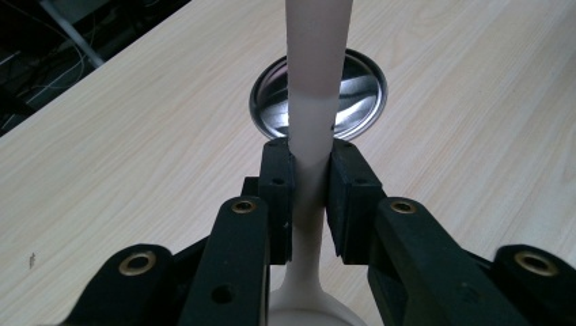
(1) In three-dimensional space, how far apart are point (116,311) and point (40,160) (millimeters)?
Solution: 401 millimeters.
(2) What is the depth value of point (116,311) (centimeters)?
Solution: 4.9 centimeters.
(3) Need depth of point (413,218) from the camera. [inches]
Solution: 2.8 inches.
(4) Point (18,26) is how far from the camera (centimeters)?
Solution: 146.3 centimeters.
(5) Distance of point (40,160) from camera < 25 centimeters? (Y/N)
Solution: N.
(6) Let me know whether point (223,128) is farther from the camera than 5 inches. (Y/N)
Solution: Y.
